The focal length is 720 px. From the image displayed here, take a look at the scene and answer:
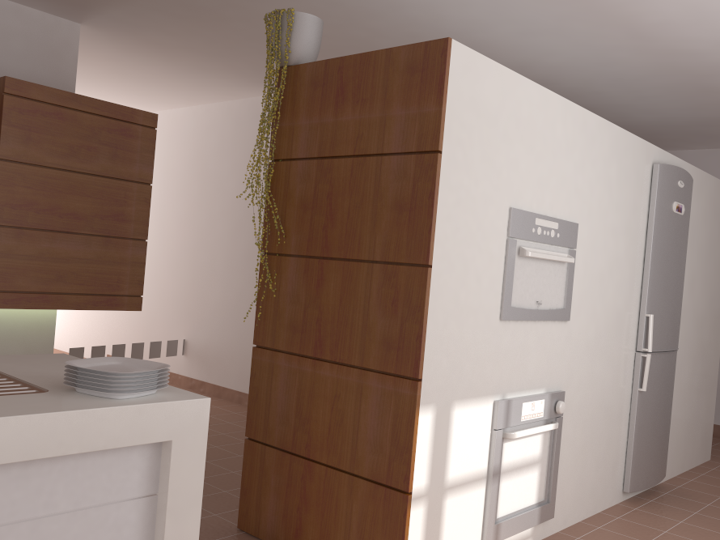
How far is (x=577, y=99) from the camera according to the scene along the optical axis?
5103mm

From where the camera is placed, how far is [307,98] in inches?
117

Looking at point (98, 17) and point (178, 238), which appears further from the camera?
point (178, 238)

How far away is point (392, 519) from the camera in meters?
2.54

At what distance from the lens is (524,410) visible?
305 centimetres

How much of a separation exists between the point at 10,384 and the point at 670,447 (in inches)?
159

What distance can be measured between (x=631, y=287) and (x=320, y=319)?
1.95 metres

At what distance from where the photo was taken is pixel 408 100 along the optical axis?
2607mm

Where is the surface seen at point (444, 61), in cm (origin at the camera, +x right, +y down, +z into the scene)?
(29, -73, 251)

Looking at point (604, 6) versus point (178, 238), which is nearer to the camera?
point (604, 6)

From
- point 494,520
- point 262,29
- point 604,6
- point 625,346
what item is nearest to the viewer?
point 494,520

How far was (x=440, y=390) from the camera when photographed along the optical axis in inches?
103

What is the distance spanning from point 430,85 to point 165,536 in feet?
5.54

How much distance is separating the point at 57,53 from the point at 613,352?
360 centimetres

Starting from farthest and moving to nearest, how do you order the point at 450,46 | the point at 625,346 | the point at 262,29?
the point at 262,29, the point at 625,346, the point at 450,46

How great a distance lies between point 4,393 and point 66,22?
3.22 meters

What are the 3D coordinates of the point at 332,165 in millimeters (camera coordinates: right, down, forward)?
(-110, -413, 2843)

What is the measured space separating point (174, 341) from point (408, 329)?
409 cm

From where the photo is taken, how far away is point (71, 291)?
4025mm

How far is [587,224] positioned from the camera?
11.3 ft

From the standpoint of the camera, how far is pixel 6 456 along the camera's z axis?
150 centimetres

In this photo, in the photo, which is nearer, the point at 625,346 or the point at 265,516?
the point at 265,516

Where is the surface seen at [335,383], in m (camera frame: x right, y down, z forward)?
(-0.10, 0.44, 2.77)
